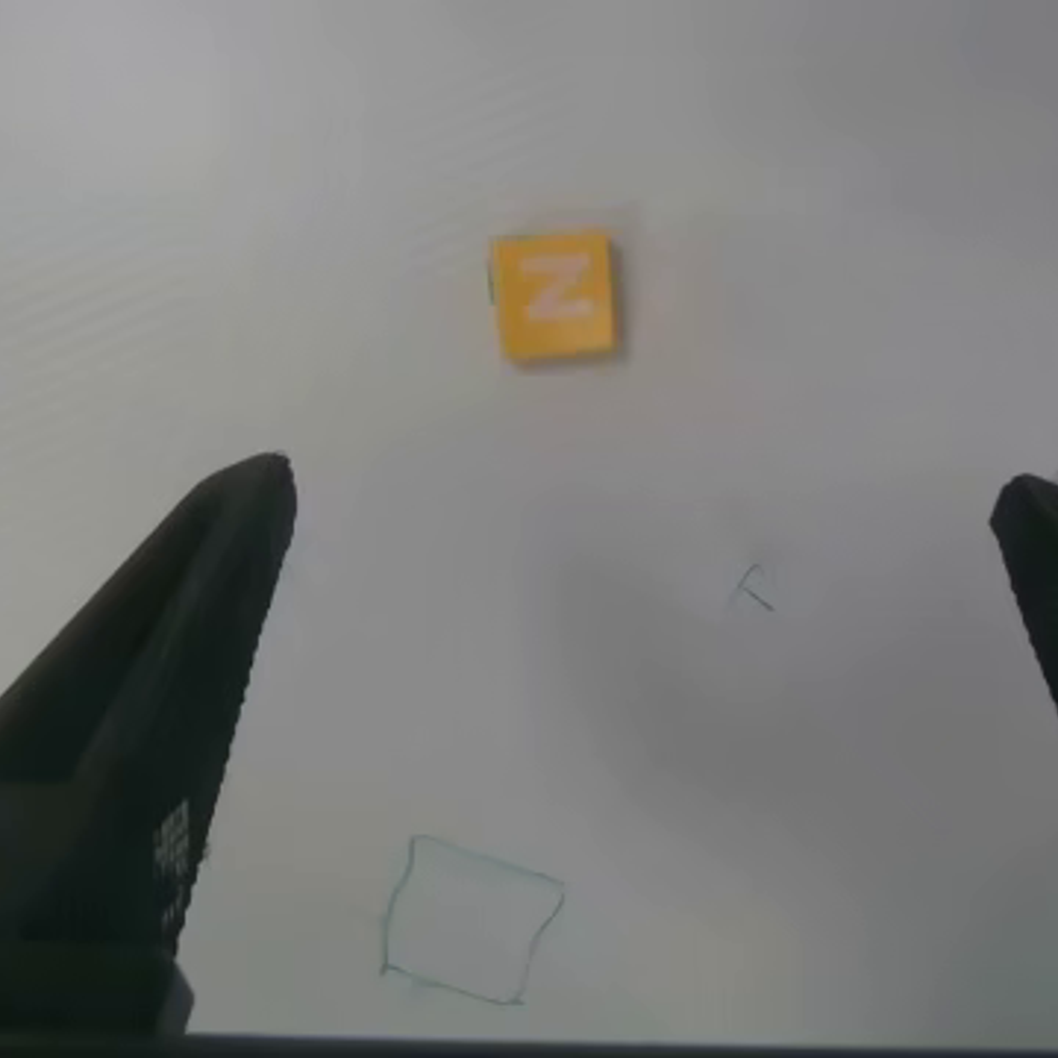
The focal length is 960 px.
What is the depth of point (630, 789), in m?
0.290
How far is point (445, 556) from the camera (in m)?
0.270
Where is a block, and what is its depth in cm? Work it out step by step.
Location: (553, 268)
Endpoints: (548, 237), (559, 357)
Apparent size = √((559 - 548)² + (357 - 237)²) = 121 px
Actual size ≈ 3.0 cm
Depth = focal length × actual size / apparent size = 960 × 3.0 / 121 = 23.8 cm
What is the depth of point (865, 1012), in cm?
31.5
